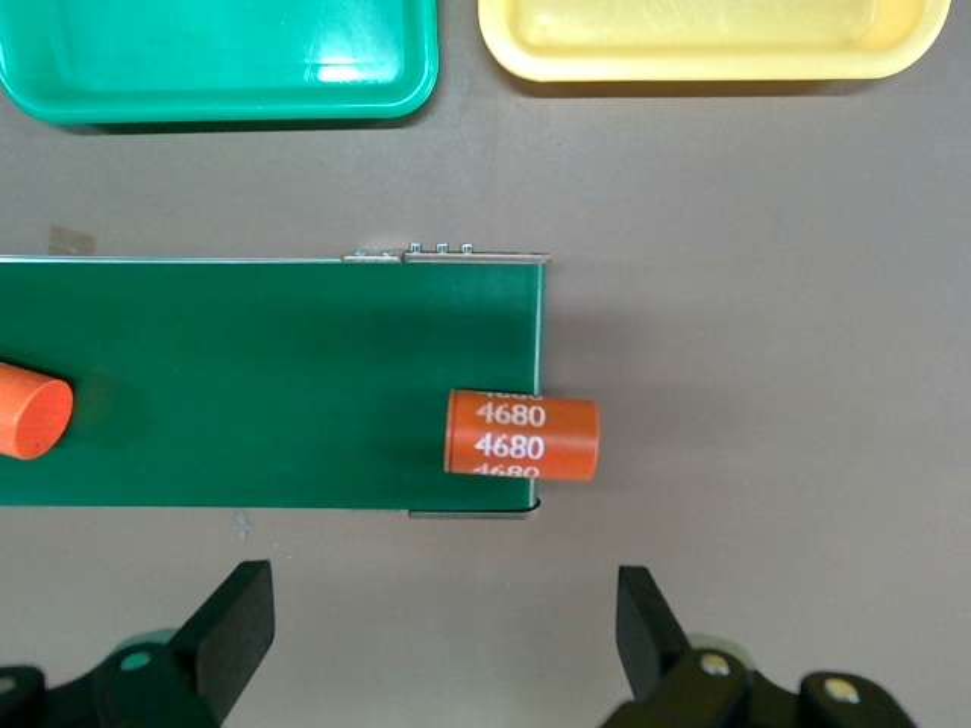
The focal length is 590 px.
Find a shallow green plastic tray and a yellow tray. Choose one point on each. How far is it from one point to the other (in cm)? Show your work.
Shallow green plastic tray: pixel (82, 61), depth ~ 35.4 cm
Yellow tray: pixel (543, 38), depth ~ 35.2 cm
Difference in the image plane ~ 28.0 cm
Depth difference = 35.4 - 35.2 = 0.2 cm
Straight-line distance = sqrt(difference in the image plane**2 + depth difference**2) = sqrt(28.0**2 + 0.2**2) = 28.0 cm
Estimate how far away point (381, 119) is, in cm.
36.5
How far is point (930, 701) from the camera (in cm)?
48.9
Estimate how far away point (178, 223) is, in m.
0.380
